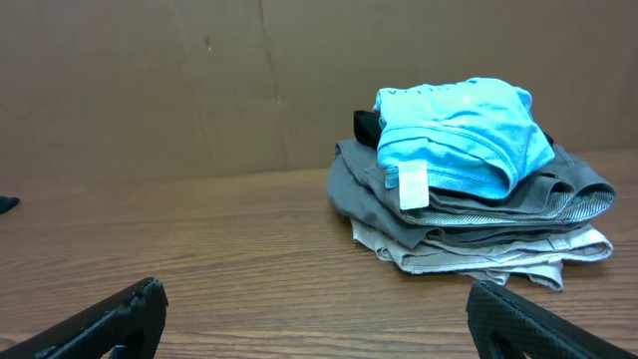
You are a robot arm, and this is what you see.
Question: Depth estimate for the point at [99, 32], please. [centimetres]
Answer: The point at [99, 32] sits about 55 centimetres away.

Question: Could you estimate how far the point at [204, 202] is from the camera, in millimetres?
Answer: I'd say 564 millimetres.

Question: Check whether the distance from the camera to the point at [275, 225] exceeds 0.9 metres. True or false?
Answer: false

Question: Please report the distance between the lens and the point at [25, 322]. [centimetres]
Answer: 35 centimetres from the camera.

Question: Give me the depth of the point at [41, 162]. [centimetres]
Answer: About 67 centimetres from the camera.

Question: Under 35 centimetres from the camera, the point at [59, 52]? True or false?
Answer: false

